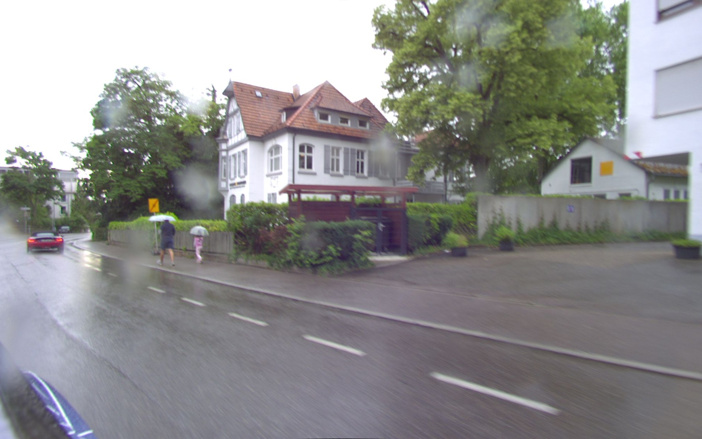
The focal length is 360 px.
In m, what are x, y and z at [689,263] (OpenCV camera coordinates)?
(8.35, 1.07, 8.86)

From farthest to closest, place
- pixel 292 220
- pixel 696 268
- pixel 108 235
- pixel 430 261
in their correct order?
pixel 108 235 > pixel 292 220 > pixel 430 261 > pixel 696 268

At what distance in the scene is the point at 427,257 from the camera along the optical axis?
1278 centimetres

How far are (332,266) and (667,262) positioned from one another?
27.5ft

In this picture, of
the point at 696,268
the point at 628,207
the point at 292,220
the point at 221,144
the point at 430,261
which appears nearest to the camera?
the point at 696,268

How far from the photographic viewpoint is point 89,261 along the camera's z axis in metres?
16.4

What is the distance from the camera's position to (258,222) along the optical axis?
12.6 m

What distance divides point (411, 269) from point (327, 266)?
7.67 ft

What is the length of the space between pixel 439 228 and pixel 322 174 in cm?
1319

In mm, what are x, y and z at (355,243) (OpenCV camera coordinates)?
(286, 679, 10267)

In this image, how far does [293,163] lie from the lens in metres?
24.8

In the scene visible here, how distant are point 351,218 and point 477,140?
1246 cm

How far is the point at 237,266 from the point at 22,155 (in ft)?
231

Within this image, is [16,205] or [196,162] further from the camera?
[16,205]

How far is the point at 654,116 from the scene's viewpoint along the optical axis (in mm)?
10901

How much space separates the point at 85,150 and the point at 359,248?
3083 centimetres

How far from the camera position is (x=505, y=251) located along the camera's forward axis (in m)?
13.6

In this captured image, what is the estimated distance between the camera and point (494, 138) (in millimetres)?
20513

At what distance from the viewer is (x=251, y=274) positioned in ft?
34.3

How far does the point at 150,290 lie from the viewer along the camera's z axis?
57.4 feet

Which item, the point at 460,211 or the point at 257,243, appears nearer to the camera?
the point at 257,243

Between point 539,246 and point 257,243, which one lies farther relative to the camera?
point 539,246

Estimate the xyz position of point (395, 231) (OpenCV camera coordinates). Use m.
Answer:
(1.86, 0.47, 13.51)
